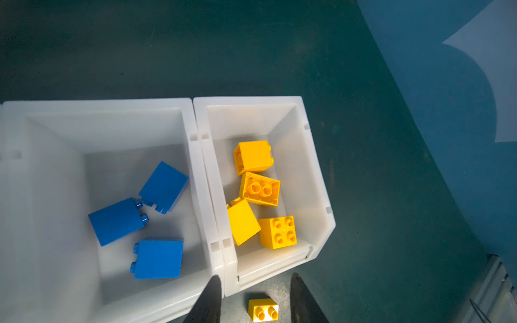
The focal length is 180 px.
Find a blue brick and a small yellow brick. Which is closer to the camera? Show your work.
Blue brick: at (162, 190), depth: about 17.8 cm
Small yellow brick: at (262, 308), depth: about 20.9 cm
Compare the depths: 17.8 < 20.9
Answer: blue brick
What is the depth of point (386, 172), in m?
0.335
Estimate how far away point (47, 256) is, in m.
0.124
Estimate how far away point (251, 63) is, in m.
0.280
